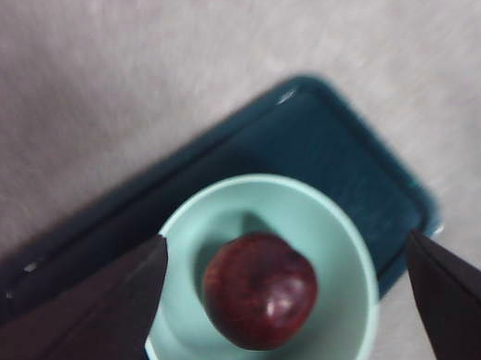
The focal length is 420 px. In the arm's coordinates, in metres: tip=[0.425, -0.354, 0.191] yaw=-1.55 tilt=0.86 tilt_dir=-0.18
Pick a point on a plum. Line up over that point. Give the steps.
Plum: pixel (260, 289)
Going straight down, the gripper lands at: (244, 295)
Error right in the picture ≈ 0.008 m
Error up in the picture ≈ 0.003 m
Picture right, in the arm's axes = (cos(yaw), sin(yaw)) = (cos(-1.55), sin(-1.55)) = (0.021, -1.000)
Picture up, in the arm's axes = (-sin(yaw), cos(yaw)) = (1.000, 0.021)
Move = error right * picture right + error up * picture up = 0.008 * (0.021, -1.000) + 0.003 * (1.000, 0.021) = (0.003, -0.008) m
New position = tip + move = (0.425, -0.354) + (0.003, -0.008) = (0.428, -0.362) m
Length of the move = sqrt(0.003^2 + (-0.008)^2) = 0.009 m
Lined up before moving (within 0.02 m)? 0.009 < 0.02, so yes
